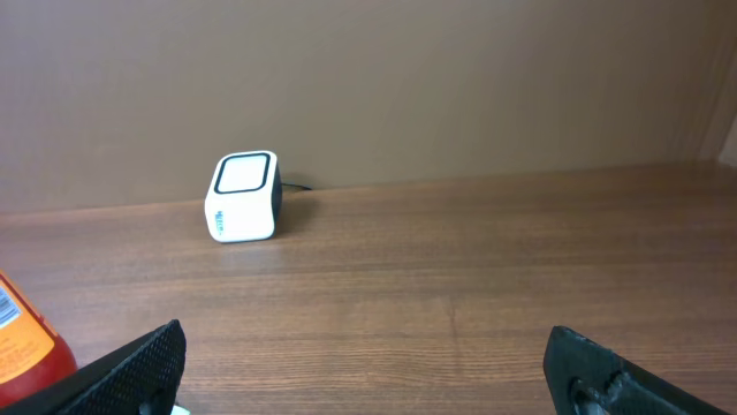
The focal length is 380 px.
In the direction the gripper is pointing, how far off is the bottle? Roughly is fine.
13 cm
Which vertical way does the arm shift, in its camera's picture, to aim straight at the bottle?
down
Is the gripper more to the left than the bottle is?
no
